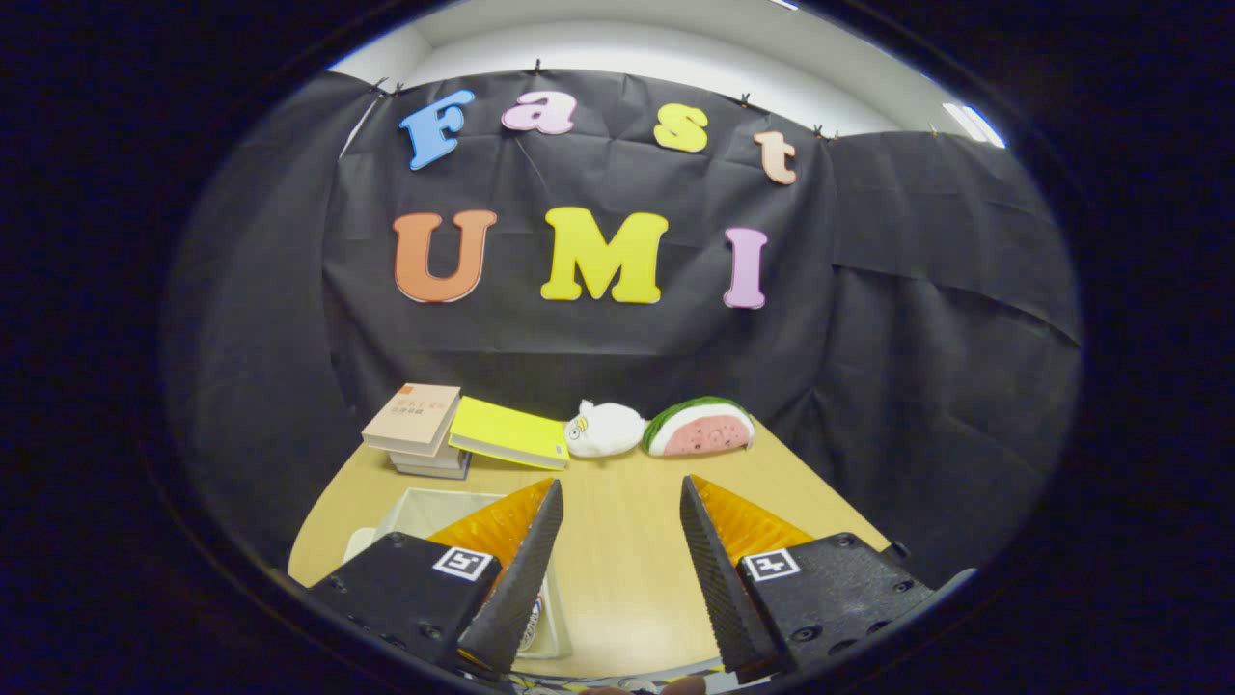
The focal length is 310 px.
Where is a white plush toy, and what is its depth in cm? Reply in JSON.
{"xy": [606, 428], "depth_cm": 66.0}
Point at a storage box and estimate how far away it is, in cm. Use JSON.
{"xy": [425, 508], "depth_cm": 30.8}
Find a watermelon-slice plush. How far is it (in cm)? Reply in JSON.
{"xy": [700, 428], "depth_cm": 67.7}
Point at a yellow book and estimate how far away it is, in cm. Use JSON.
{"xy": [508, 431], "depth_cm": 60.5}
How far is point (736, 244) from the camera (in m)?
0.85
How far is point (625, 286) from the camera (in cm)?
82.9
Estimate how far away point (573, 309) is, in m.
0.82
